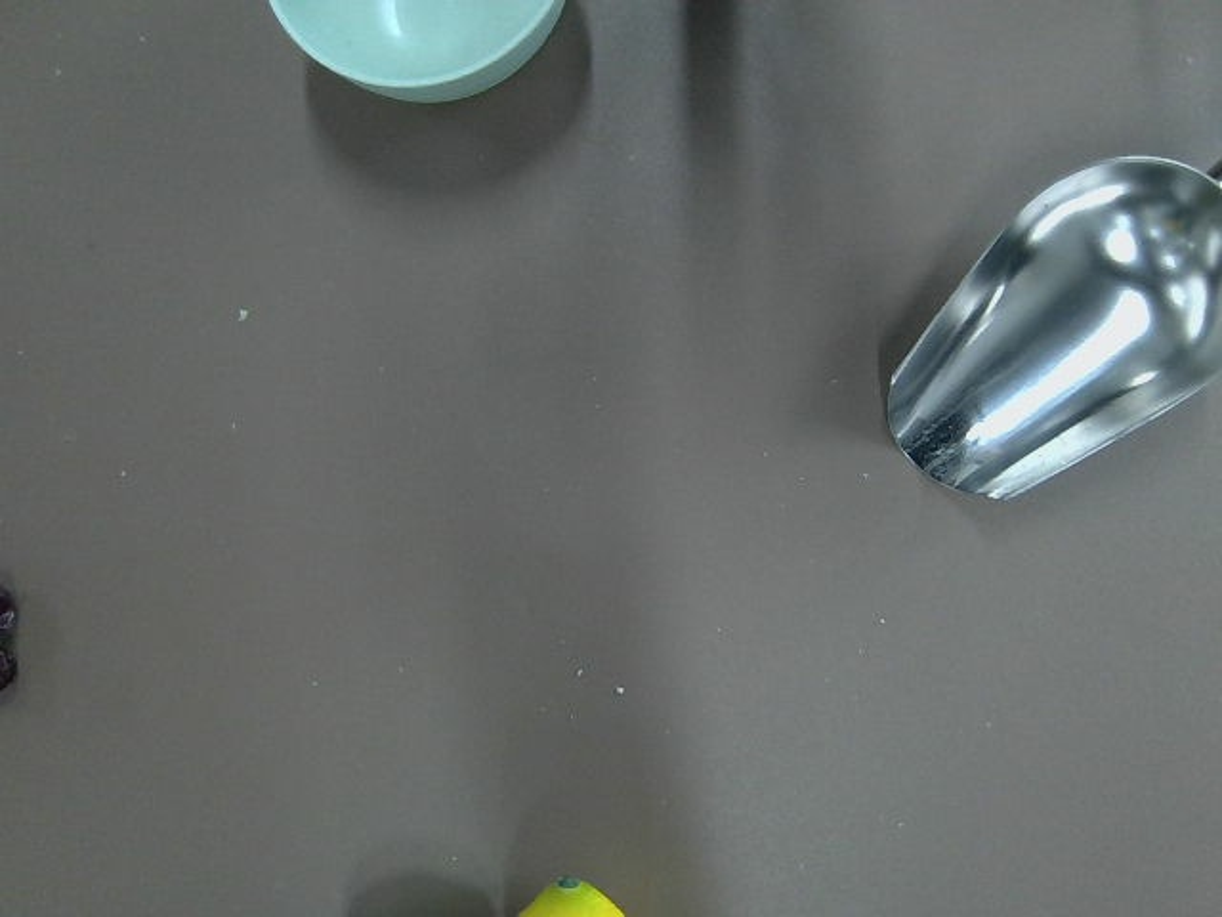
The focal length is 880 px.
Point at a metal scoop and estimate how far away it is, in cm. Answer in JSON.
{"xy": [1083, 325], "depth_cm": 35.8}
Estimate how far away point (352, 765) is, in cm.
40.6
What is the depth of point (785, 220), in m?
0.397
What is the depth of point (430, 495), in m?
0.408
